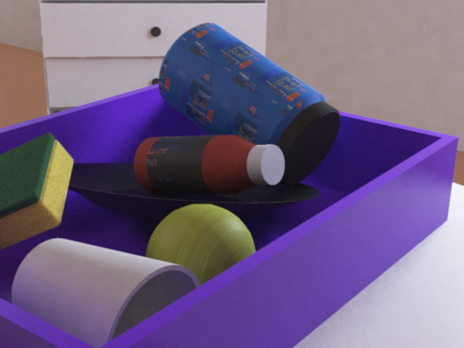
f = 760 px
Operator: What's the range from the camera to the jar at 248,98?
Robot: 60.8 centimeters
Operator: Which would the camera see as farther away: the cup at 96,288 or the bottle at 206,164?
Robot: the bottle
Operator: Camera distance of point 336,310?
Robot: 50.8 centimeters
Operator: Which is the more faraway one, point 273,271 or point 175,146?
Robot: point 175,146
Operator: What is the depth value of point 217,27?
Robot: 66.1 centimeters
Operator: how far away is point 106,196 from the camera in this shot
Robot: 51.0 centimeters
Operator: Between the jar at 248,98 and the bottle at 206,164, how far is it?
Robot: 7.2 centimeters
